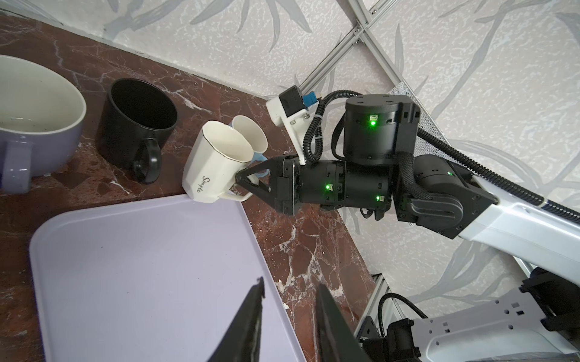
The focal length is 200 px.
Input: In which lateral direction, left or right, does the white faceted mug near (213, 163) sit relative to the gripper? Answer in a sentence.
Output: Horizontally, the white faceted mug near (213, 163) is offset from the gripper to the left.
Input: How far ahead of your fingertips is the white faceted mug near (213, 163), counting only the way the gripper faces? Answer in a sentence.
Output: Ignoring sideways offset, the white faceted mug near (213, 163) is ahead of the fingertips along the gripper's pointing direction by 7.9 in.
